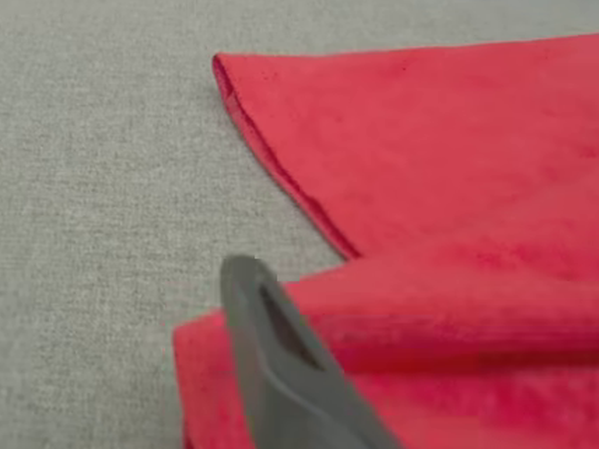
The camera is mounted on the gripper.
Is the distance from the camera to pixel (505, 374) smaller than the distance from the camera to pixel (294, 396)? True or false?
Answer:
False
For this photo, is pixel (90, 287) or pixel (154, 202) closer to the camera?
Answer:
Pixel (90, 287)
Is pixel (95, 193) less than 10 centimetres from the camera? True or false?
Answer:
False
For this image, determine the depth of pixel (406, 248). (in cm) No need to be exact.
Answer:
18 centimetres
what depth is pixel (234, 160) at
(in cm) No need to be exact.
Answer:
22 centimetres
what is distance between pixel (505, 374) and pixel (406, 248)
(in cm) No need to be exact.
Answer:
4 centimetres
Taking depth into account, what's the distance between pixel (95, 193) and pixel (294, 396)? (in cm) No need to be exact.
Answer:
13 centimetres
